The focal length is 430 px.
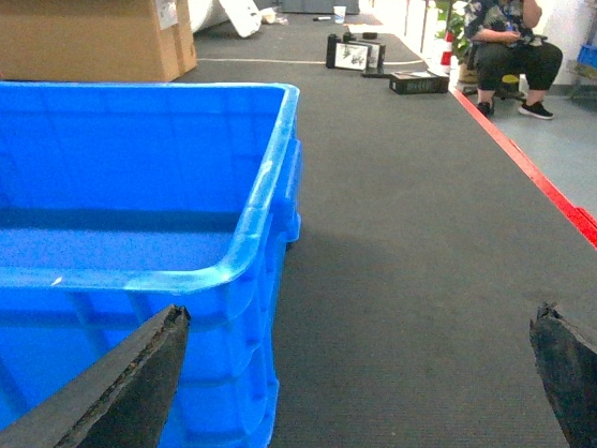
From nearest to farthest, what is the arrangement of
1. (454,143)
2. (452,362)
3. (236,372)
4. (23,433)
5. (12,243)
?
(23,433), (236,372), (452,362), (12,243), (454,143)

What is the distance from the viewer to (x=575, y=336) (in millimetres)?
84

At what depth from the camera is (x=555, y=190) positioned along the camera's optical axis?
2.044 ft

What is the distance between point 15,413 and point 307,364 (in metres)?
0.202

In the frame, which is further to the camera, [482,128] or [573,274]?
[482,128]

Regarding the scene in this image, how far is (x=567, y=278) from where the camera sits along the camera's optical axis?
46.0cm

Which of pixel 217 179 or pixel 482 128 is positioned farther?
pixel 482 128

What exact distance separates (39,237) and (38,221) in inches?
1.49

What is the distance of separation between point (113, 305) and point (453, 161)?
2.180 feet

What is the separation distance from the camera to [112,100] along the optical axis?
479 mm

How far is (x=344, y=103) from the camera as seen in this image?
1.038 metres

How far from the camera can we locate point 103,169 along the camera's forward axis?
1.734 ft

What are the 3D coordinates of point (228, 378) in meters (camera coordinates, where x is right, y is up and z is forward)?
(-0.039, -0.087, 0.244)

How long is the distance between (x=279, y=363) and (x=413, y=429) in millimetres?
119

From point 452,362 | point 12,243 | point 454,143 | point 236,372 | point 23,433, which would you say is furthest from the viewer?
point 454,143

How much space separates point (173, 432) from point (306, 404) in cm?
10.8

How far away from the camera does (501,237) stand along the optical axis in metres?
0.532

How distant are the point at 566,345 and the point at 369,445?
10.06 inches

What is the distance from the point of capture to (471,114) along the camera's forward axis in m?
0.970

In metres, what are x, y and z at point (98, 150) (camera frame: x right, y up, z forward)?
(-0.235, 0.086, 0.514)

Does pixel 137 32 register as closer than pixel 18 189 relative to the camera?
No

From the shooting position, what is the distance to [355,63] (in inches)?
53.09

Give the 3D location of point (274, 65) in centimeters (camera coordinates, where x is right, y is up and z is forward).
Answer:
(-7.6, 51.8, 140.2)
